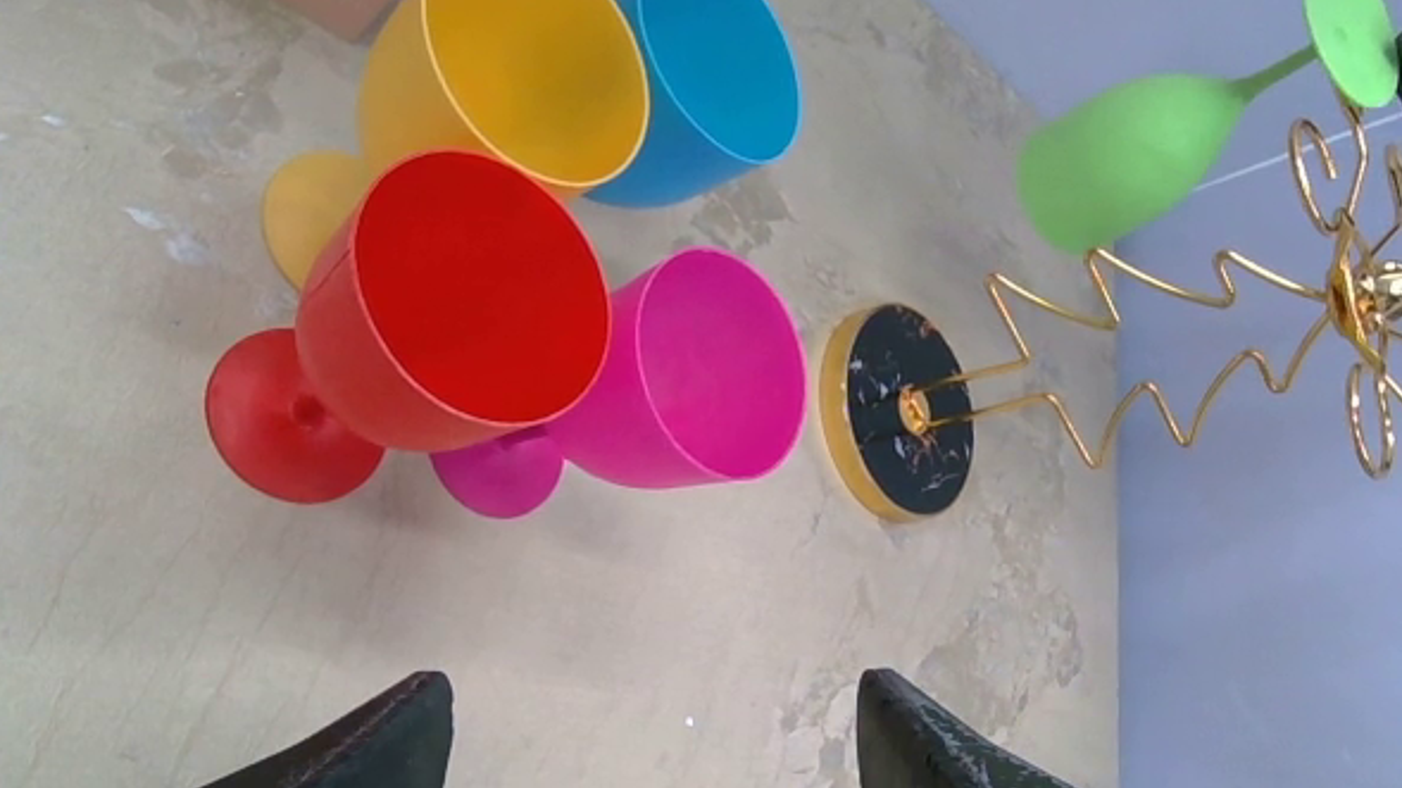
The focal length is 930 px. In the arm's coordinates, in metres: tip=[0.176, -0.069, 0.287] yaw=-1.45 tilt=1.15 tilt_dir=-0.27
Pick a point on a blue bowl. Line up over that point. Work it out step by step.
Blue bowl: pixel (727, 98)
Where the gripper would land: (200, 689)
Offset right in the picture ≈ 0.147 m
Offset up in the picture ≈ 0.246 m
Picture right, in the arm's axes = (cos(yaw), sin(yaw)) = (cos(-1.45), sin(-1.45)) = (0.121, -0.993)
Picture up, in the arm's axes = (-sin(yaw), cos(yaw)) = (0.993, 0.121)
Move = offset right × picture right + offset up × picture up = 0.147 × (0.121, -0.993) + 0.246 × (0.993, 0.121) = (0.262, -0.116) m
Goal = tip + move = (0.176, -0.069) + (0.262, -0.116) = (0.438, -0.185) m
Distance to move = √(0.262² + (-0.116)²) = 0.287 m
Lined up before moving (within 0.02 m)? 0.287 ≥ 0.02, so no
